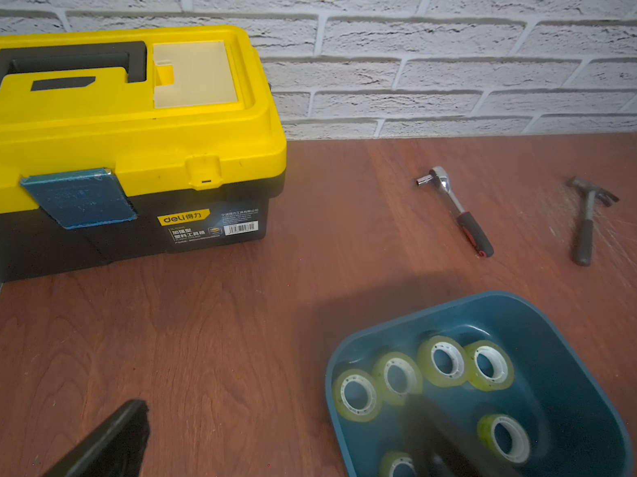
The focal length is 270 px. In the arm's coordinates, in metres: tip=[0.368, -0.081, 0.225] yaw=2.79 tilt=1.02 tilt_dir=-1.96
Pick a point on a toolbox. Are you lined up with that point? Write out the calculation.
Toolbox: pixel (87, 149)
Spot straight below the gripper: (269, 421)
Error right in the image ≈ -0.144 m
Error up in the image ≈ 0.166 m
Image right, in the arm's axes = (cos(yaw), sin(yaw)) = (cos(2.79), sin(2.79)) = (-0.939, 0.344)
Image up, in the arm's axes = (-sin(yaw), cos(yaw)) = (-0.344, -0.939)
Move = error right * image right + error up * image up = -0.144 * (-0.939, 0.344) + 0.166 * (-0.344, -0.939) = (0.078, -0.205) m
Goal = tip + move = (0.368, -0.081) + (0.078, -0.205) = (0.446, -0.286) m
Distance to move = sqrt(0.078^2 + (-0.205)^2) = 0.219 m
Lined up (within 0.02 m)? 0.219 >= 0.02, so no
